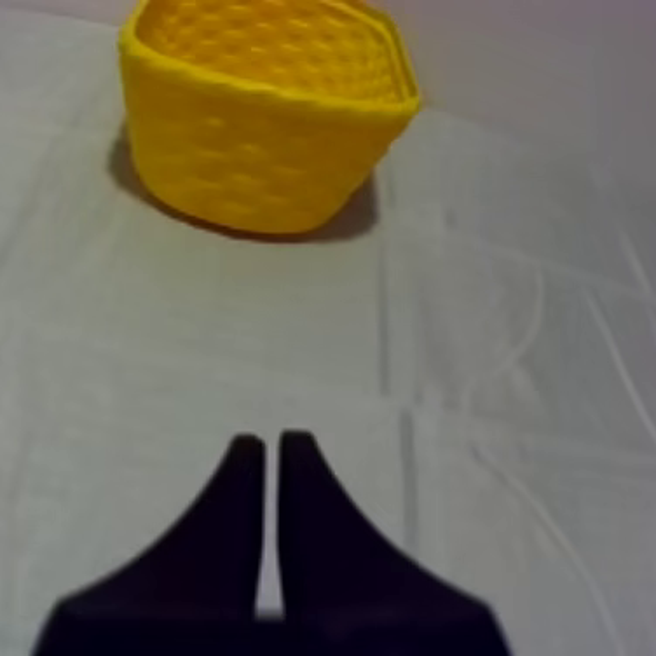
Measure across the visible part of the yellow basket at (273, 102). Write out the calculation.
Actual size ≈ 16.0 cm
Edge pixels: (128, 116), (412, 116)
Size in pixels = 412 - 128 = 284 px
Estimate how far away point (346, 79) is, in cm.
48.5
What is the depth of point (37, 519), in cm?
25.4
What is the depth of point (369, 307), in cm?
39.4
